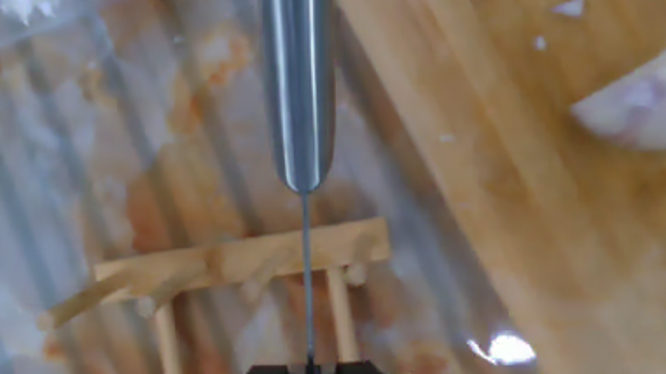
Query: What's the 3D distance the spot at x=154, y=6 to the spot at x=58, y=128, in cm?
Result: The Euclidean distance from the spot at x=154, y=6 to the spot at x=58, y=128 measures 8.6cm.
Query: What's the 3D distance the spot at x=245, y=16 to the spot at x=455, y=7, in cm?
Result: The Euclidean distance from the spot at x=245, y=16 to the spot at x=455, y=7 measures 11.2cm.
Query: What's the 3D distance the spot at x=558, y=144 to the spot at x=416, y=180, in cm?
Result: The Euclidean distance from the spot at x=558, y=144 to the spot at x=416, y=180 measures 7.4cm.
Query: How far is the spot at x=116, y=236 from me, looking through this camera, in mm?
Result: The spot at x=116, y=236 appears at a camera distance of 435mm.
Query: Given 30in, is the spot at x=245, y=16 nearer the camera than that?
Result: Yep
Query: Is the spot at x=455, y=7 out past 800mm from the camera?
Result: Nope
